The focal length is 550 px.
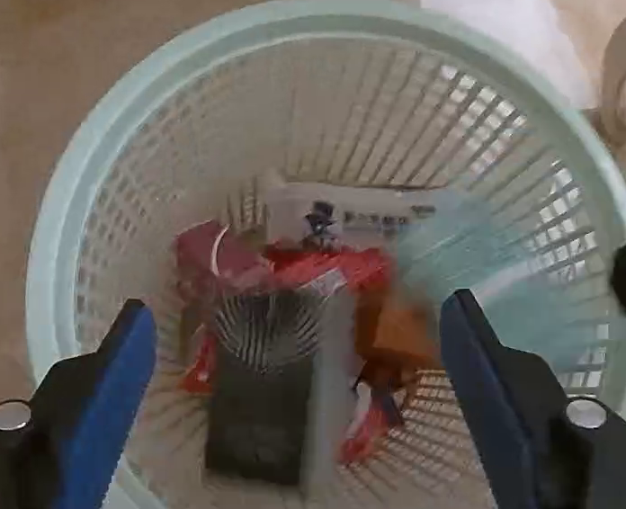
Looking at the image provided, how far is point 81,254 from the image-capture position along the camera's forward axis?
0.196 metres

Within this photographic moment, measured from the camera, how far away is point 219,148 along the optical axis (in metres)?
0.279

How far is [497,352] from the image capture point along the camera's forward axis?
96 millimetres

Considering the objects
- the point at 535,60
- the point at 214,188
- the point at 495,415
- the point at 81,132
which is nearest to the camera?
the point at 495,415

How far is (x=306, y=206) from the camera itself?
1.067 ft

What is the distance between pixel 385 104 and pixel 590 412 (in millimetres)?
223

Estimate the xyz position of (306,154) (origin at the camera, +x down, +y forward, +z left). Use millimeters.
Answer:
(-58, 317, 4)

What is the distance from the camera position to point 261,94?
25.5cm

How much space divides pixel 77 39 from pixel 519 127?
15.66 inches

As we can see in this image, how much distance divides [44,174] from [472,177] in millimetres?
333

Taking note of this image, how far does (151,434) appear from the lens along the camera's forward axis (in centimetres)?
22.5

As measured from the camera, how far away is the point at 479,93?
248mm

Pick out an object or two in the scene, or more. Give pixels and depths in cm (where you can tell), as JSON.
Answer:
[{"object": "pale green mesh wastebasket", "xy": [80, 222]}, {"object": "dark box", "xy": [254, 399]}, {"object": "white printed paper", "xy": [343, 214], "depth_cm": 31.9}]

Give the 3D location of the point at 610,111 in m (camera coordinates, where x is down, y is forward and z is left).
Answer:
(-0.131, 0.477, -0.296)

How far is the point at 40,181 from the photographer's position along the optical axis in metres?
0.413

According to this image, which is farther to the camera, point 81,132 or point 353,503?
point 353,503

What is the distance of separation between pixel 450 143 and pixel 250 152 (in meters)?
0.109

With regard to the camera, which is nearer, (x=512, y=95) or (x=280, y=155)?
(x=512, y=95)
